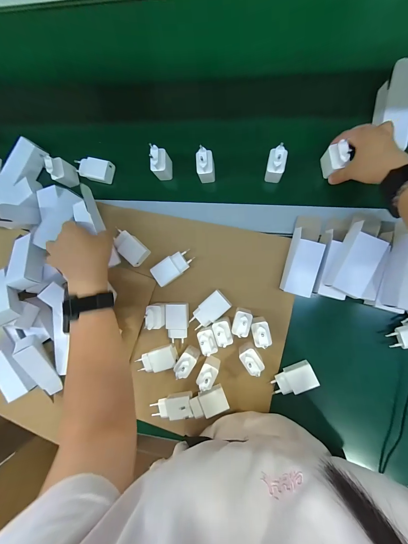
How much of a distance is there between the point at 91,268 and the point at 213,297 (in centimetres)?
19.6

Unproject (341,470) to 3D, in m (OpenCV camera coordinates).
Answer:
(0.104, 0.149, 0.177)

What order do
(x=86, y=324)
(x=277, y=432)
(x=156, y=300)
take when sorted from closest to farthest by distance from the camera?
(x=86, y=324)
(x=277, y=432)
(x=156, y=300)

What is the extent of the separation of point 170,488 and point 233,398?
0.888ft

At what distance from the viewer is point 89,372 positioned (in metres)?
0.290

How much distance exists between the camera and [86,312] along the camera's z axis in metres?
0.301

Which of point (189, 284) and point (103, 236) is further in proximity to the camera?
point (189, 284)

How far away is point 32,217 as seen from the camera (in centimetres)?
42.9

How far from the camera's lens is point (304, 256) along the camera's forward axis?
14.86 inches

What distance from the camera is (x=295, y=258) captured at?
0.382m

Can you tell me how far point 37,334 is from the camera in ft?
1.422

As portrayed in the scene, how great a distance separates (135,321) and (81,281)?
172 mm

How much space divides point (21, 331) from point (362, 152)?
65.4cm

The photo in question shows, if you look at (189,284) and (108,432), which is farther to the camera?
(189,284)

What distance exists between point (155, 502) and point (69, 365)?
180 mm

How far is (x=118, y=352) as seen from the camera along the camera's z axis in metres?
0.309

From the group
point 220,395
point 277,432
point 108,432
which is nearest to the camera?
point 108,432

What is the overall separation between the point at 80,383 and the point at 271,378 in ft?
0.992

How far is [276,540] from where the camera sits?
152mm

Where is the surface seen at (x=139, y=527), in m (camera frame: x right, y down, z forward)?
(-0.044, 0.175, 0.161)

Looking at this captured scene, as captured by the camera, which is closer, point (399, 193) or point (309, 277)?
point (399, 193)

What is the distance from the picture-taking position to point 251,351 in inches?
14.99

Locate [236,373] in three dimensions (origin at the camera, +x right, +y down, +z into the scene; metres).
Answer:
(0.058, 0.185, 0.428)
